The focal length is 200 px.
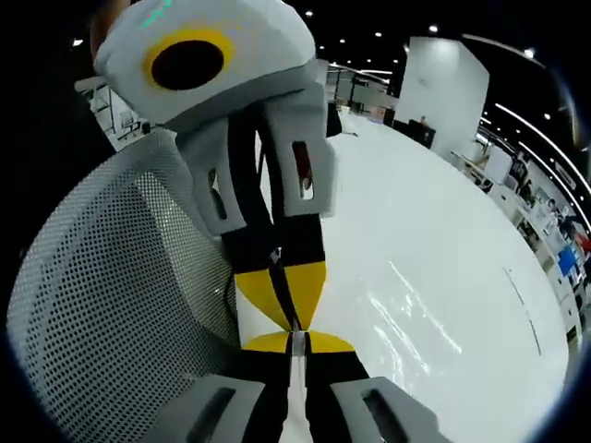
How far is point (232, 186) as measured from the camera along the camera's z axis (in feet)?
0.29

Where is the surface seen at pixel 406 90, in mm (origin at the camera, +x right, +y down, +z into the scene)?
(1527, -1994, 1798)

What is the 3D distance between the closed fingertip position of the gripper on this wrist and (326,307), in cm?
7.1

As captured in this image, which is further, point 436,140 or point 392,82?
point 392,82

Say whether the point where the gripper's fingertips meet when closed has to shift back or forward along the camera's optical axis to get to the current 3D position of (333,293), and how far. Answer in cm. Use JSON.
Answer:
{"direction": "forward", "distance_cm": 7.8}

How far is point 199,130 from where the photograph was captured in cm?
7.8

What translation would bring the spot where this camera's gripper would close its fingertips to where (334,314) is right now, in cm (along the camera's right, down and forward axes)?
(2.9, 2.7, 6.0)

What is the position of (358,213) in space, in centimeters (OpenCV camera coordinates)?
(10.7, -3.7, 32.0)

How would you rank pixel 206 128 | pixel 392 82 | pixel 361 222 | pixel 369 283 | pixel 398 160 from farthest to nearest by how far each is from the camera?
pixel 392 82, pixel 398 160, pixel 361 222, pixel 369 283, pixel 206 128

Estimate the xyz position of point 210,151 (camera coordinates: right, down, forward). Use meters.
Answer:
(-0.043, -0.041, 0.084)

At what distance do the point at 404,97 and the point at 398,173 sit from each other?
8.298 ft

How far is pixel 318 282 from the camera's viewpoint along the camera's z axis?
0.10 m

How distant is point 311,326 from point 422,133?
2491 millimetres

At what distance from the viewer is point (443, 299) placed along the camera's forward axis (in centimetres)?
20.7

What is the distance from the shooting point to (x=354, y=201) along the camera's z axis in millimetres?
346

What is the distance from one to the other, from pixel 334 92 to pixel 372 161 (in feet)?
18.47

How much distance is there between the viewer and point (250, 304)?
0.18 meters

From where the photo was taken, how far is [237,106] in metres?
0.07

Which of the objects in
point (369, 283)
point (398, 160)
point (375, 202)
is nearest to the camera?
point (369, 283)

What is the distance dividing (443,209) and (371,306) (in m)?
0.40

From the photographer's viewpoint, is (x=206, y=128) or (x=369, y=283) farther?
(x=369, y=283)

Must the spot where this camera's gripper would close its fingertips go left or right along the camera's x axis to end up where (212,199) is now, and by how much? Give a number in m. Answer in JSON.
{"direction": "left", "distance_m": 0.055}

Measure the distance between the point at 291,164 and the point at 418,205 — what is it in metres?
0.42

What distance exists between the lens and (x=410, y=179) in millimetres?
491

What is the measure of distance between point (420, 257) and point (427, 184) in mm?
379

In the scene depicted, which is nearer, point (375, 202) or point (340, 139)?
point (375, 202)

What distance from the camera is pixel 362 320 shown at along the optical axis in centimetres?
18.4
